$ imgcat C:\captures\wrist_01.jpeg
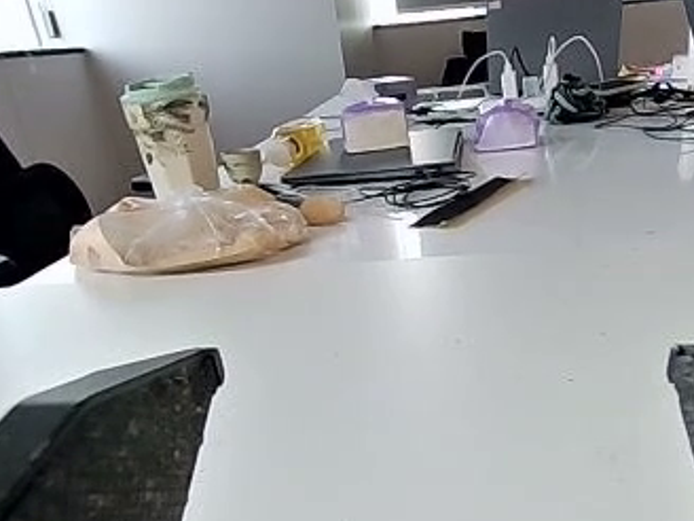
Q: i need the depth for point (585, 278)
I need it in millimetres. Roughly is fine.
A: 453
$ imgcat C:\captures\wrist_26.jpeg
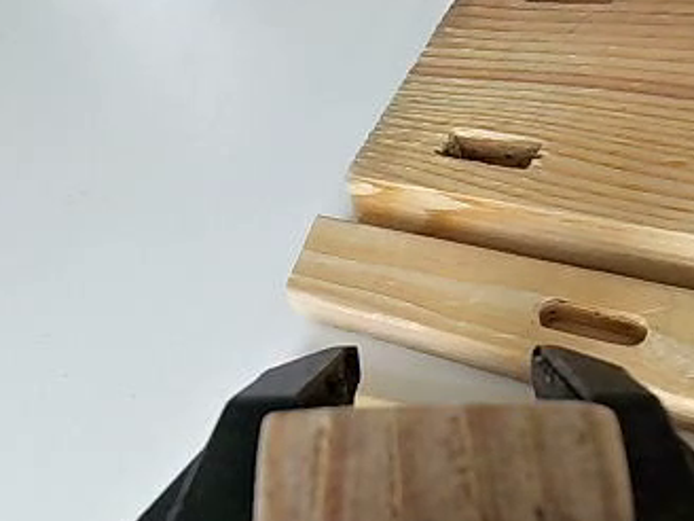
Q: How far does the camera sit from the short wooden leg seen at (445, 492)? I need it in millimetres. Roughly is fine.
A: 57
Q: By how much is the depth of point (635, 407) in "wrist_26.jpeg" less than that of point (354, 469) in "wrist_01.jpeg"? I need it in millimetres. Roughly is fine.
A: 214
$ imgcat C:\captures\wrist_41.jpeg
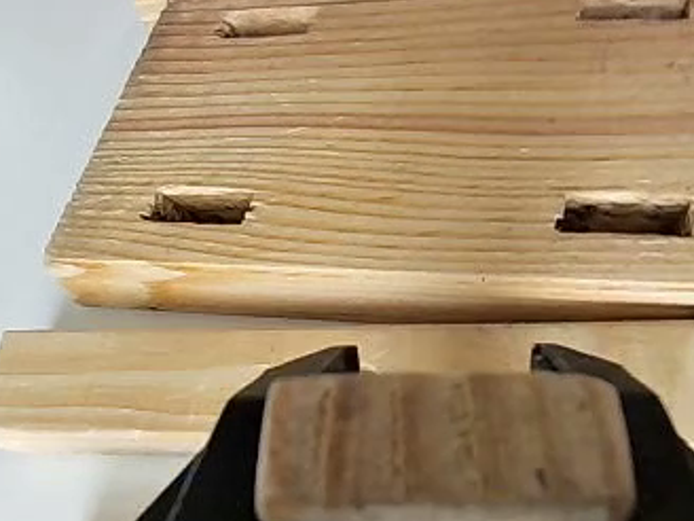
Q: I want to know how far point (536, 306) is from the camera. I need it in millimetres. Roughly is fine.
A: 163
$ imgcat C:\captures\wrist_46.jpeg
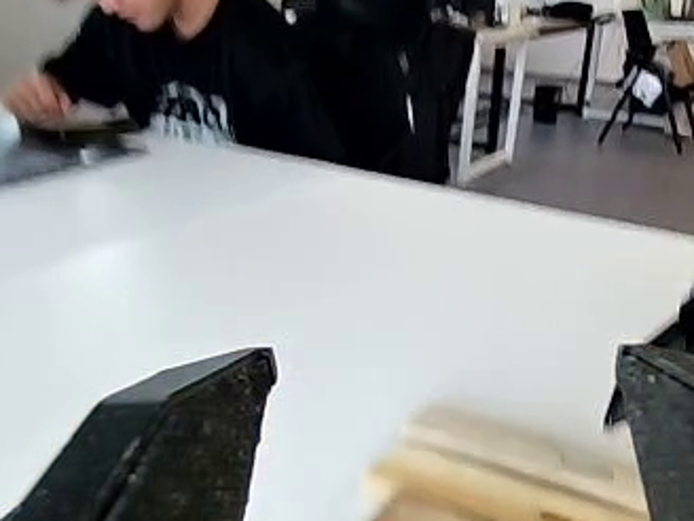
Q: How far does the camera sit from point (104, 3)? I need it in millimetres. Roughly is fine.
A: 951
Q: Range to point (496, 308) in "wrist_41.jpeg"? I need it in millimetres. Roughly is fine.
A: 167
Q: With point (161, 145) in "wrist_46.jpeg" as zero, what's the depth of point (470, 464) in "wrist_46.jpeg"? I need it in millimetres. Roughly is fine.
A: -636
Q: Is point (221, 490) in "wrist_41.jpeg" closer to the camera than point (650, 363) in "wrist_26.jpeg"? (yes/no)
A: yes
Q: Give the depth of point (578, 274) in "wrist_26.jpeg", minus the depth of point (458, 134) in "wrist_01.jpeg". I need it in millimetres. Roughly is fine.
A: -788
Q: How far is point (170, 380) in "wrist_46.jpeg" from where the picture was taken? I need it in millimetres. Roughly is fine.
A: 84
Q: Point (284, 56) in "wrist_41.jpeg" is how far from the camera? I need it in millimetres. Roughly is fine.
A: 234
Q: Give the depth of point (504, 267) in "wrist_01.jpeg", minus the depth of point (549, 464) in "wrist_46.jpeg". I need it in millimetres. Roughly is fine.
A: 140
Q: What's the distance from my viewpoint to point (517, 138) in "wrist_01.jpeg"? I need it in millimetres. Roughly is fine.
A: 924
